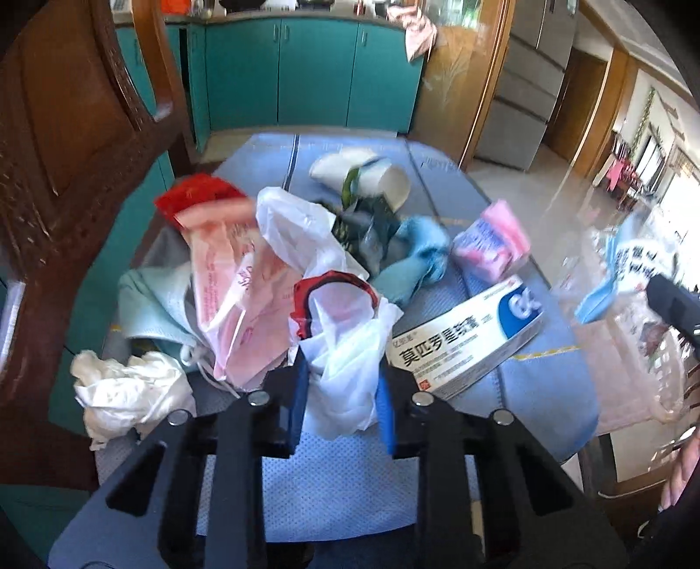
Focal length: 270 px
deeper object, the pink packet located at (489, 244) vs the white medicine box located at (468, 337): the pink packet
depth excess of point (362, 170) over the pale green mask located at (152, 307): 10.8 cm
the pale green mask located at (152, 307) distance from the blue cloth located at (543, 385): 27.4 cm
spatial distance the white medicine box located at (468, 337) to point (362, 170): 17.1 cm
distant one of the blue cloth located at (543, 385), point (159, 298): the blue cloth located at (543, 385)
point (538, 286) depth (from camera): 22.0 cm
